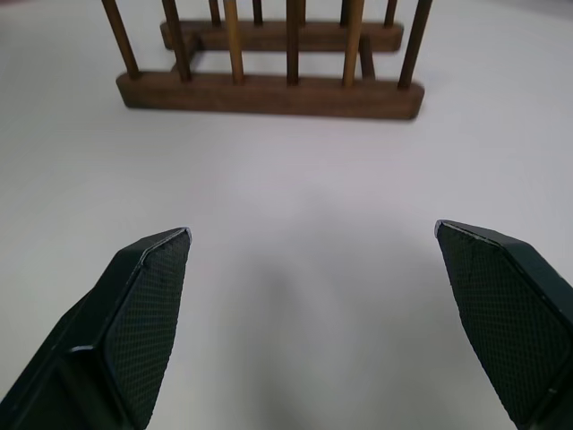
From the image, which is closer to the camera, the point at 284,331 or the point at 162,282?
the point at 162,282

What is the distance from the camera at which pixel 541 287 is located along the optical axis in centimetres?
6.3

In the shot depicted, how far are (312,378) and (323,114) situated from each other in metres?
0.173

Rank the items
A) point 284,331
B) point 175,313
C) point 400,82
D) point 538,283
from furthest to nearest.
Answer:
point 400,82 > point 284,331 > point 175,313 > point 538,283

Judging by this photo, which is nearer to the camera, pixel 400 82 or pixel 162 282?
pixel 162 282

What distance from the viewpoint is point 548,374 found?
6.0 centimetres

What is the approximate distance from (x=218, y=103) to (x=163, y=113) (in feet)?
0.140

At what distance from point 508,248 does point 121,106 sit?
0.271 m

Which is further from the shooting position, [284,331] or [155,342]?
[284,331]

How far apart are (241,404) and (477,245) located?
0.094 metres

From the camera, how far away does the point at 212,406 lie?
0.121 m

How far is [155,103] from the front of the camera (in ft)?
0.838

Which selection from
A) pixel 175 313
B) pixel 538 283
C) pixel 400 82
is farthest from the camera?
pixel 400 82

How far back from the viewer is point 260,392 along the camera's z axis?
0.127 meters

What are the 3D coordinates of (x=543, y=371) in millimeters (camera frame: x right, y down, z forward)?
(45, 27, 61)

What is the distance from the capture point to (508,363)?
70mm

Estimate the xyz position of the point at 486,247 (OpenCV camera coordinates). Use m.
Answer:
(0.045, 0.007, 0.077)

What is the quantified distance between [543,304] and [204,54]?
12.75 inches

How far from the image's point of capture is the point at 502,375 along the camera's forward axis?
7.2cm

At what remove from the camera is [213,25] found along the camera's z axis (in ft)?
1.025

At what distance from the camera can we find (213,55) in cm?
31.5

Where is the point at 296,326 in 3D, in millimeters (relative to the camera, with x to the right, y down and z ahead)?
(6, 45, 142)

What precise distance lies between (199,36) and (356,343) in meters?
0.290
